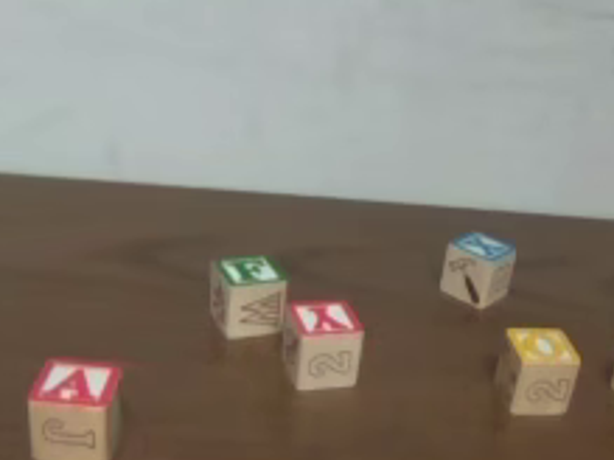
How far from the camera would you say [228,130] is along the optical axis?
0.619 metres

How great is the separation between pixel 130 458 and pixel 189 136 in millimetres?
292

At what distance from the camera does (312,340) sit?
0.412m

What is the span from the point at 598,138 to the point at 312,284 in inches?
9.79

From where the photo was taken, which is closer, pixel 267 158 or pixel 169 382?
pixel 169 382

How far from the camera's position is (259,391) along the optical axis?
41.9 centimetres

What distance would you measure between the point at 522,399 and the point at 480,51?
0.886ft

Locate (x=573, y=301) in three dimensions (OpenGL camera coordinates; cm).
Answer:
(15.9, -4.3, -53.1)

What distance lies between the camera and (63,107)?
0.607 m

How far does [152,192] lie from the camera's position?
2.010 ft

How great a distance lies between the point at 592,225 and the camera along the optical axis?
2.092ft

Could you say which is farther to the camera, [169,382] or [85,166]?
[85,166]

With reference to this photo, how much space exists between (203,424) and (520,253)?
0.272m

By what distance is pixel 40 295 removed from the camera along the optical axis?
482 millimetres

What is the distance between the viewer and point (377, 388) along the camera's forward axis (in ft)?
1.410

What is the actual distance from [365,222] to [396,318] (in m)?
0.122

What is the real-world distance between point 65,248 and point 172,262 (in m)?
0.060

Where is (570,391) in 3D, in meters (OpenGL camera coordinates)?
(0.125, -0.076, -0.416)

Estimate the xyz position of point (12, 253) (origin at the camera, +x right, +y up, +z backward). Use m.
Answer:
(-0.161, -0.015, -0.521)

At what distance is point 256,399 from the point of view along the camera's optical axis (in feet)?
1.360
